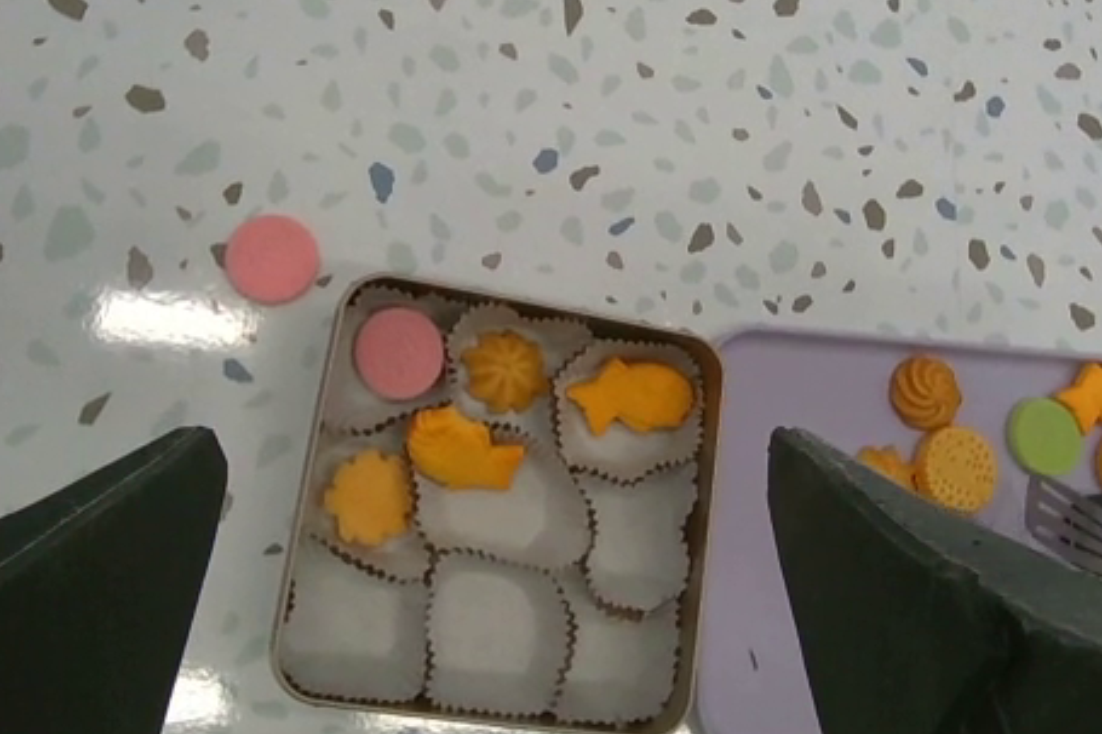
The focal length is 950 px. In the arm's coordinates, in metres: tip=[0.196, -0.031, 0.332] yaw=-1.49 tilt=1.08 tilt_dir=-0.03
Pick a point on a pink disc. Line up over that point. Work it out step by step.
Pink disc: at (400, 340)
Spot straight below the gripper: (382, 484)
Error right in the image ≈ 0.005 m
Error up in the image ≈ 0.067 m
Image right, in the arm's axes = (cos(yaw), sin(yaw)) = (cos(-1.49), sin(-1.49)) = (0.081, -0.997)
Image up, in the arm's axes = (-sin(yaw), cos(yaw)) = (0.997, 0.081)
Move = error right * image right + error up * image up = 0.005 * (0.081, -0.997) + 0.067 * (0.997, 0.081) = (0.067, 0.000) m
Target = tip + move = (0.196, -0.031) + (0.067, 0.000) = (0.263, -0.031) m
Distance to move = sqrt(0.067^2 + 0.000^2) = 0.067 m
Lined up already (within 0.02 m)? 0.067 >= 0.02, so no
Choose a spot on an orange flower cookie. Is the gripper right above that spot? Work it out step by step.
Orange flower cookie: at (923, 388)
Spot straight below the gripper: (382, 484)
Error right in the image ≈ 0.293 m
Error up in the image ≈ 0.052 m
Image right, in the arm's axes = (cos(yaw), sin(yaw)) = (cos(-1.49), sin(-1.49)) = (0.081, -0.997)
Image up, in the arm's axes = (-sin(yaw), cos(yaw)) = (0.997, 0.081)
Move = error right * image right + error up * image up = 0.293 * (0.081, -0.997) + 0.052 * (0.997, 0.081) = (0.076, -0.288) m
Target = tip + move = (0.196, -0.031) + (0.076, -0.288) = (0.272, -0.319) m
Distance to move = sqrt(0.076^2 + (-0.288)^2) = 0.298 m
Lined up (within 0.02 m)? 0.298 >= 0.02, so no
